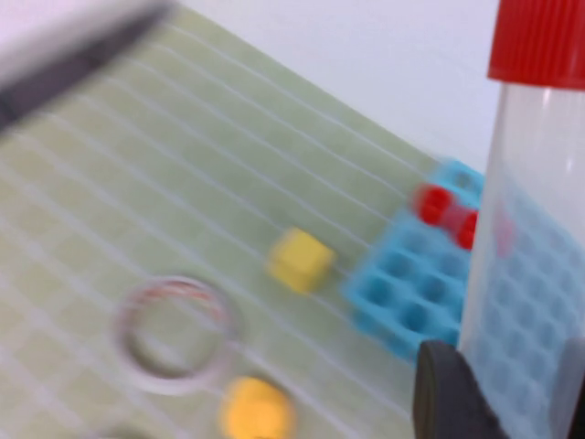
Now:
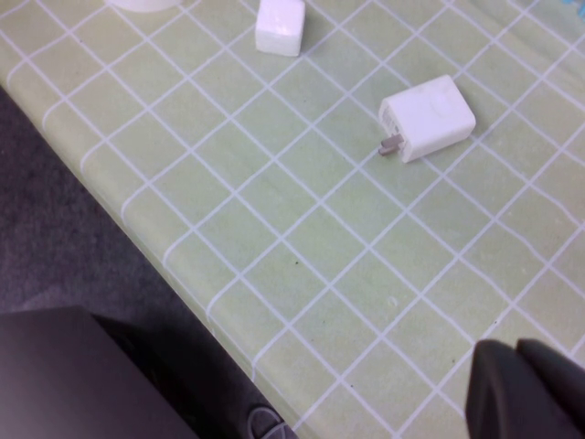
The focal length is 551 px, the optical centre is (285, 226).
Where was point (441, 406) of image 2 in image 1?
out of view
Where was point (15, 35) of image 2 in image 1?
out of view
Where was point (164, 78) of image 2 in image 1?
out of view
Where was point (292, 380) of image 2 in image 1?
out of view
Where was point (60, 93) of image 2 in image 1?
out of view
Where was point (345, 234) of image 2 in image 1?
out of view
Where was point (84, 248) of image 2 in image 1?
out of view
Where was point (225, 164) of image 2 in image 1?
out of view
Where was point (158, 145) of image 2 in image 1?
out of view
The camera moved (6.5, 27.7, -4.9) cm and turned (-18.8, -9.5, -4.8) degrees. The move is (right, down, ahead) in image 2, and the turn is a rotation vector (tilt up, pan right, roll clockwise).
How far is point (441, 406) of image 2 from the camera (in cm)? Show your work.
In image 1: out of view, so can't triangulate
Estimated depth ≈ 35.1 cm
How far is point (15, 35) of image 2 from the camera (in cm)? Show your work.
In image 1: out of view, so can't triangulate
Estimated depth ≈ 43.2 cm
